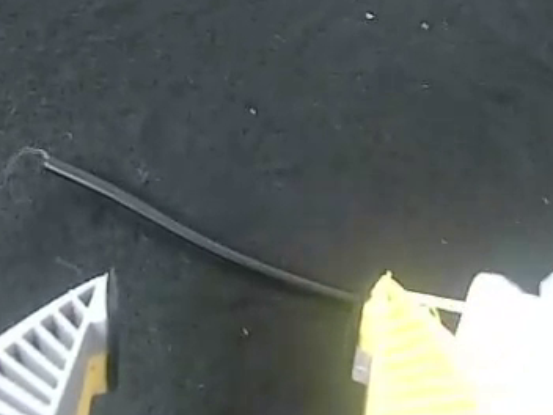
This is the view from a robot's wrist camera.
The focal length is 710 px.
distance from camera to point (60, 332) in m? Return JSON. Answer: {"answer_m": 0.106}
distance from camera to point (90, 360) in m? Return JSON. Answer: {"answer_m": 0.107}
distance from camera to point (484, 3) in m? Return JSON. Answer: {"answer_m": 0.240}
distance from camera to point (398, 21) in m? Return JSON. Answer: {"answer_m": 0.232}
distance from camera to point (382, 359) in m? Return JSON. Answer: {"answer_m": 0.105}
